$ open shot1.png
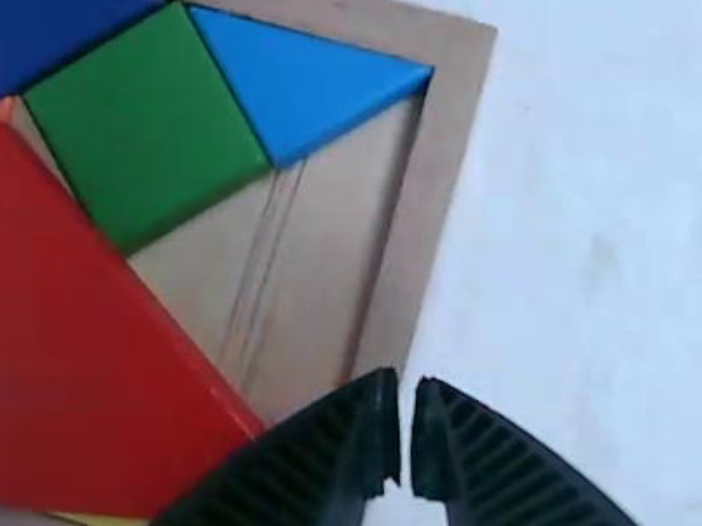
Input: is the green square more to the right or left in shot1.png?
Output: Left
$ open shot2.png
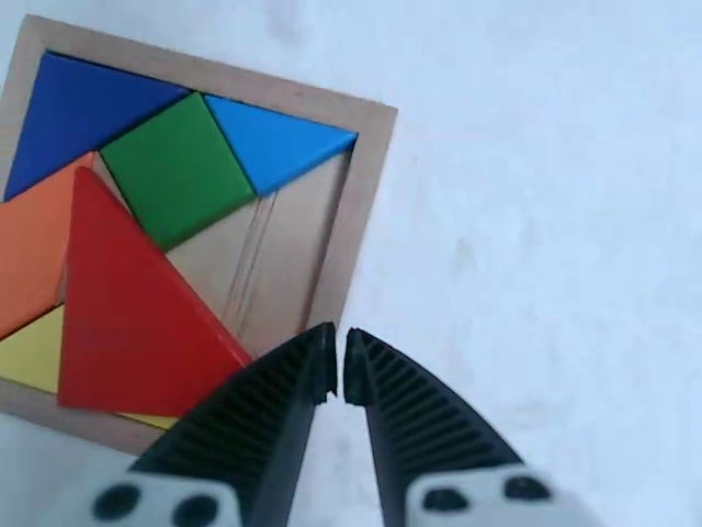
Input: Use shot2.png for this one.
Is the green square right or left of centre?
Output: Left
